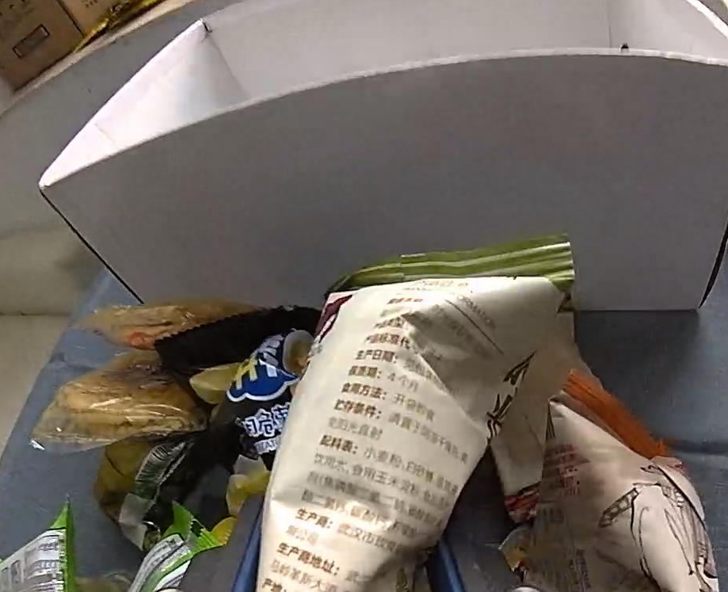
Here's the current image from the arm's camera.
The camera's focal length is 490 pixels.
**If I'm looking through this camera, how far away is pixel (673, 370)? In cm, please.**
17.1

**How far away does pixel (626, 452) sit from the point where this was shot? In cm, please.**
10.9

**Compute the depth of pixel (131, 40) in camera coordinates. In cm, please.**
42.2

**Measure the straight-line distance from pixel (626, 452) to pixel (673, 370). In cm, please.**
8.6

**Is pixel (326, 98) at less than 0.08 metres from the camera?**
No

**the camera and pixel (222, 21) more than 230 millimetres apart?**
Yes

